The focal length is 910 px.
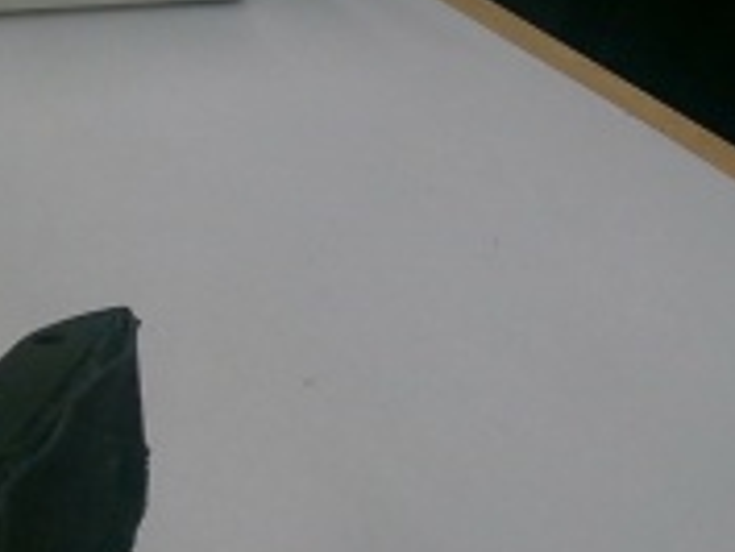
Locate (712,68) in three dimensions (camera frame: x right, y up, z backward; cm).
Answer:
(64.7, 38.9, -168.9)

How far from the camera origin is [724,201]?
1.384 feet

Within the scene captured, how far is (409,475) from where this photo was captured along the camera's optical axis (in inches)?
9.10

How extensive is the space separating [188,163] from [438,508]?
157 mm

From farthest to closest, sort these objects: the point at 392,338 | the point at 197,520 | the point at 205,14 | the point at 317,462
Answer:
the point at 205,14 → the point at 392,338 → the point at 317,462 → the point at 197,520

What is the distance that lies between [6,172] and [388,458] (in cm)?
15.2

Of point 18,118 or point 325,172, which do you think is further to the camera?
point 325,172

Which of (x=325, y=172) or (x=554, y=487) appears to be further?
(x=325, y=172)

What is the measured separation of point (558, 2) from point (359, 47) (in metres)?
1.256

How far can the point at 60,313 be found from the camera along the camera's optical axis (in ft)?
0.797

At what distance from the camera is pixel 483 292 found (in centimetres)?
30.7

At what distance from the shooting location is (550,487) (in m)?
0.242

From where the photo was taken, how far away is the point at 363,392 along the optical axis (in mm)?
251

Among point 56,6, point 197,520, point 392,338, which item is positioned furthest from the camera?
point 56,6

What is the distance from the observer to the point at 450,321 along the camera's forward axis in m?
0.287

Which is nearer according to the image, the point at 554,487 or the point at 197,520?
the point at 197,520

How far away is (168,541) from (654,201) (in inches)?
11.09

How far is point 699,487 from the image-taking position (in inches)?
10.16

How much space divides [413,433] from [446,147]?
0.561 ft

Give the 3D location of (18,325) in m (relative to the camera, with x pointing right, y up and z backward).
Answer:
(-0.090, -0.013, -0.235)

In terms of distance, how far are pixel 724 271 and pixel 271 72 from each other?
0.207 meters

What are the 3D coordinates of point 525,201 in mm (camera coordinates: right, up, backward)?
(64, 30, -365)

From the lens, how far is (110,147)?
1.028ft
